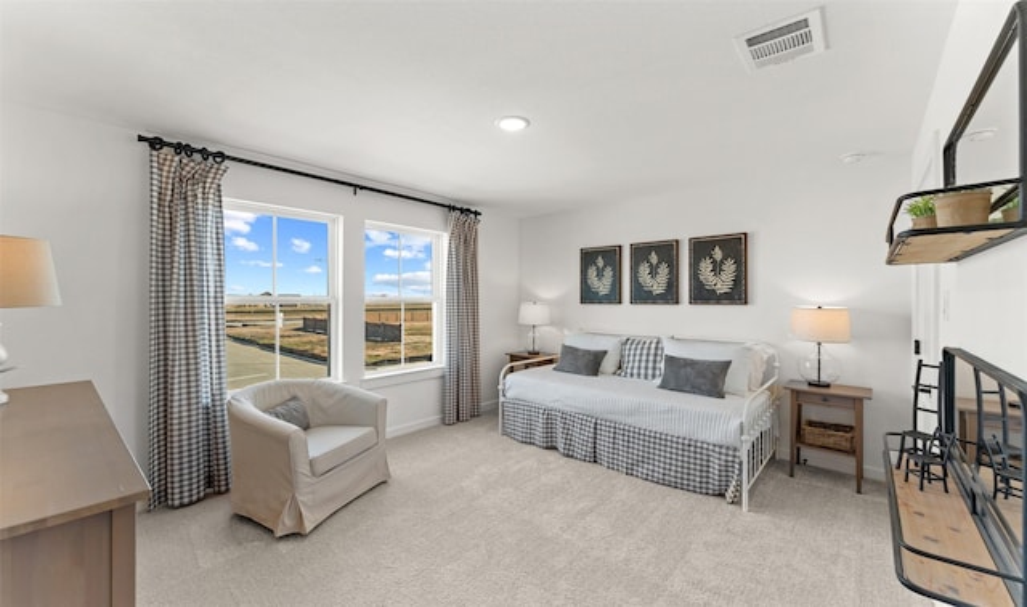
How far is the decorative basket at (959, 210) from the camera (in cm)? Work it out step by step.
Opposite edges: (934, 211), (991, 204)
True size ≈ 12.4 cm
Apparent size = √((991 − 934)² + (211 − 204)²) = 57 px
Focal length ≈ 440 px
Distance from the camera = focal length × true size ÷ apparent size = 440 × 12.4 ÷ 57 = 95.7 cm
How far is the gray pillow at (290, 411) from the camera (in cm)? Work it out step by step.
Opposite edges: (267, 409), (309, 427)
True size ≈ 31.6 cm
Apparent size = √((309 − 267)² + (427 − 409)²) = 46 px
Distance from the camera = focal length × true size ÷ apparent size = 440 × 31.6 ÷ 46 = 302.3 cm
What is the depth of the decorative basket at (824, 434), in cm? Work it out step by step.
Opposite edges: (800, 432), (854, 440)
True size ≈ 40.1 cm
Apparent size = √((854 − 800)² + (440 − 432)²) = 55 px
Distance from the camera = focal length × true size ÷ apparent size = 440 × 40.1 ÷ 55 = 320.8 cm
